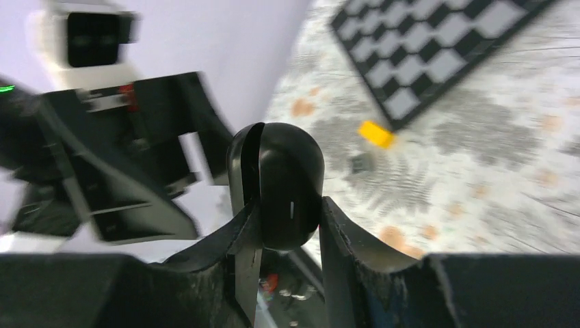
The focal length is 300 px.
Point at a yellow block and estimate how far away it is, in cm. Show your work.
Position in the image: (371, 131)
Endpoints: (361, 125), (391, 143)
Span in the image = sqrt((391 - 361)^2 + (143 - 125)^2) = 35 px
Actual span ≈ 5.4 cm
Depth = focal length * actual span / span in the image = 300 * 5.4 / 35 = 46.3 cm
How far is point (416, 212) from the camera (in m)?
0.39
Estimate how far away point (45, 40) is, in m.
0.20
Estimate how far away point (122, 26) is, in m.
0.22
